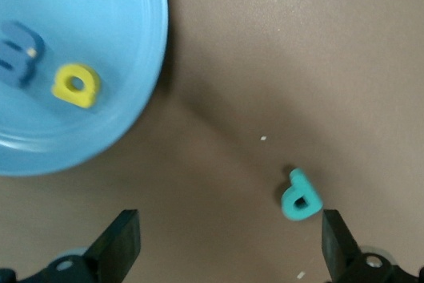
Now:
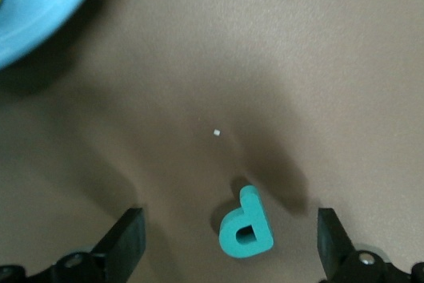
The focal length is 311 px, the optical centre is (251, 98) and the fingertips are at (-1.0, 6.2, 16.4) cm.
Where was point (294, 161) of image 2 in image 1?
[330, 144]
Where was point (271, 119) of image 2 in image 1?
[302, 118]
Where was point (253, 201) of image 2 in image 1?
[300, 179]
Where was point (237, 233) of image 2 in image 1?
[294, 204]
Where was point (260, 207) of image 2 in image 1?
[307, 182]
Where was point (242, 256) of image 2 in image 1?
[301, 218]
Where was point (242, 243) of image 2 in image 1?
[299, 209]
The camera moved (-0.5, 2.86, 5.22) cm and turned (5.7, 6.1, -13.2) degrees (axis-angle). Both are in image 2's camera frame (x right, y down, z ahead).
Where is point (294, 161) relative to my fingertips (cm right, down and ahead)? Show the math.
Same point in image 1: (330, 144)
Lens distortion: small
Corrected for the turn = (330, 144) rotated by (-5.7, -6.1, 13.2) degrees = (281, 188)
Shift in y = 188 - 161 = 27 px
Pixels from centre = 188 - 98 = 90 px
Depth = (focal length × move down - pixels from centre × move ahead) / shift = (311 × 2.86 - 90 × 5.22) / 27 = (889.46 - 469.8) / 27 = 419.66 / 27 = 15.5 cm
Right of the camera = (x - centre x) × depth / focal length = (294 - 251) × 15.5 / 311 = 2.1 cm
Down from the camera = (y - centre y) × depth / focal length = (161 - 98) × 15.5 / 311 = 3.1 cm
From the fingertips = (right, down, depth) - fingertips = (2.1, 3.1, 15.5) - (-1.0, 6.2, 16.4) = (3.1, -3.1, -0.9) cm
Between the fingers? no
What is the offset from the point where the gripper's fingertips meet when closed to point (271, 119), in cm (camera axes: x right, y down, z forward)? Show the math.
Same point in image 1: (302, 118)
Lens distortion: small
Corrected for the turn = (302, 118) rotated by (-5.7, -6.1, 13.2) degrees = (260, 156)
Shift in y = 156 - 119 = 37 px
Pixels from centre = 156 - 98 = 58 px
Depth = (focal length × move down - pixels from centre × move ahead) / shift = (311 × 2.86 - 58 × 5.22) / 37 = (889.46 - 302.76) / 37 = 586.7 / 37 = 15.9 cm
Right of the camera = (x - centre x) × depth / focal length = (271 - 251) × 15.9 / 311 = 1.0 cm
Down from the camera = (y - centre y) × depth / focal length = (119 - 98) × 15.9 / 311 = 1.1 cm
From the fingertips = (right, down, depth) - fingertips = (1.0, 1.1, 15.9) - (-1.0, 6.2, 16.4) = (2.0, -5.1, -0.5) cm
Between the fingers? no
